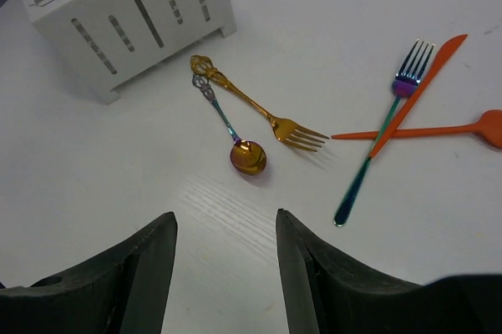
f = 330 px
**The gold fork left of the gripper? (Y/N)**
N

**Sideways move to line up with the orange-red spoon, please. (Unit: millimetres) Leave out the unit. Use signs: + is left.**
-239

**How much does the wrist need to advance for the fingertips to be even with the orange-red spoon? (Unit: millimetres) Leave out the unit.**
147

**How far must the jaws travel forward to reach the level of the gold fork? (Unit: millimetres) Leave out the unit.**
171

